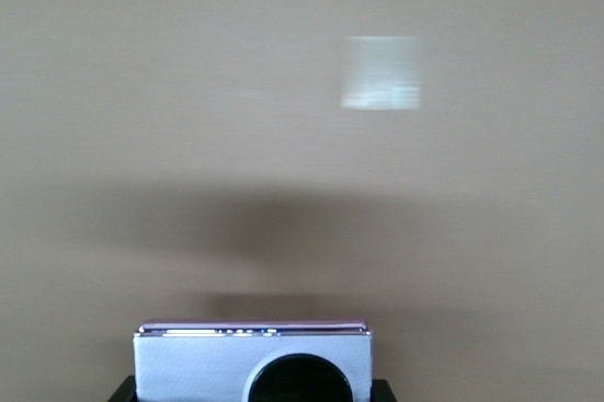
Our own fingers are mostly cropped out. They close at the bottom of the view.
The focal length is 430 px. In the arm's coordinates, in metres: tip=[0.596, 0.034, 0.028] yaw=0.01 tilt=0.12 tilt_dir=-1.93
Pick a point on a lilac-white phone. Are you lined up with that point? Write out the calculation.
Lilac-white phone: pixel (254, 387)
Going straight down, the gripper lands at: (257, 392)
Error right in the image ≈ 0.003 m
Error up in the image ≈ 0.022 m
Image right, in the arm's axes = (cos(yaw), sin(yaw)) = (cos(0.01), sin(0.01)) = (1.000, 0.010)
Image up, in the arm's axes = (-sin(yaw), cos(yaw)) = (-0.010, 1.000)
Move = error right × image right + error up × image up = 0.003 × (1.000, 0.010) + 0.022 × (-0.010, 1.000) = (0.003, 0.022) m
Goal = tip + move = (0.596, 0.034) + (0.003, 0.022) = (0.599, 0.056) m
Length of the move = √(0.003² + 0.022²) = 0.022 m
Lined up (within 0.02 m)? 0.022 ≥ 0.02, so no
